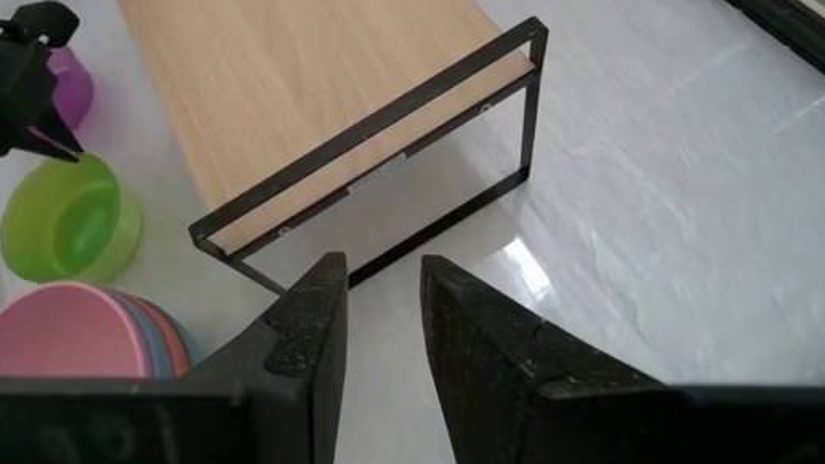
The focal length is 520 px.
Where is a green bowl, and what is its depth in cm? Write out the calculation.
Location: (72, 215)
Opposite edges: (4, 218), (141, 218)
Size in pixels = 141 - 4 = 137 px
Physical size: about 12.8 cm
Distance from the camera = focal length * physical size / size in pixels = 520 * 12.8 / 137 = 48.6 cm
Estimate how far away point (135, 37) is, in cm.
36.3
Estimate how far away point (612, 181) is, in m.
0.392
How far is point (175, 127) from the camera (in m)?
0.317
